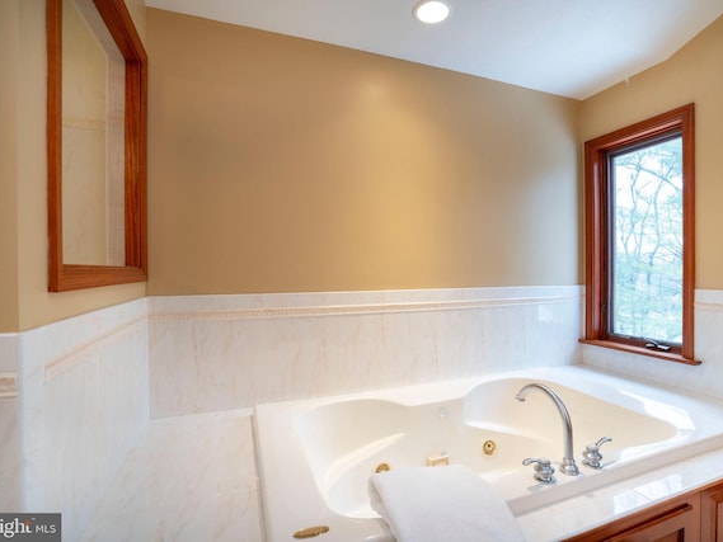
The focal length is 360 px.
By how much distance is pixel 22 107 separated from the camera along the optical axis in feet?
2.56

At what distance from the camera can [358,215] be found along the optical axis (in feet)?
6.25

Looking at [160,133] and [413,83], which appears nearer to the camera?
[160,133]

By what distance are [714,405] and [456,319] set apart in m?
1.27

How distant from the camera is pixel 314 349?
6.04 feet

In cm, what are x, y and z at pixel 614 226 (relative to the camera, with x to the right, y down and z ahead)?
(166, -29, 229)

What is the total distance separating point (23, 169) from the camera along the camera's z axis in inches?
30.8

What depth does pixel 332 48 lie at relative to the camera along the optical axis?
1.88 meters

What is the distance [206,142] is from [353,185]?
713 millimetres

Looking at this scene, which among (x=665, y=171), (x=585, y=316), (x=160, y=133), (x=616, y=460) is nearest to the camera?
(x=616, y=460)

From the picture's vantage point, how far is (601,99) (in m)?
2.26

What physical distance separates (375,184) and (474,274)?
796mm

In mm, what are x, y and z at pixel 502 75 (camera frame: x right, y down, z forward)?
(854, -1177, 2139)

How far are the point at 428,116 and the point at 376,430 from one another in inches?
67.8

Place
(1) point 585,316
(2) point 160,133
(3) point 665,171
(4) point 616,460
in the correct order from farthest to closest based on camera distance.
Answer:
(1) point 585,316 > (3) point 665,171 > (2) point 160,133 > (4) point 616,460

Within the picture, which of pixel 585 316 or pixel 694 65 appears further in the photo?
pixel 585 316

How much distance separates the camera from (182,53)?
1678 mm

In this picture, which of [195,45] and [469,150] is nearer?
[195,45]

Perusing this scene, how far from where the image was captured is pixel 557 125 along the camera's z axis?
2.33 metres

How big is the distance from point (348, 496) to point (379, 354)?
0.66m

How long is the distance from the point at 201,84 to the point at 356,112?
2.41ft

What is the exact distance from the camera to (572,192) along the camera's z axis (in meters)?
2.35

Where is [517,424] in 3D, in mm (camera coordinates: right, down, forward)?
(891, 873, 2012)
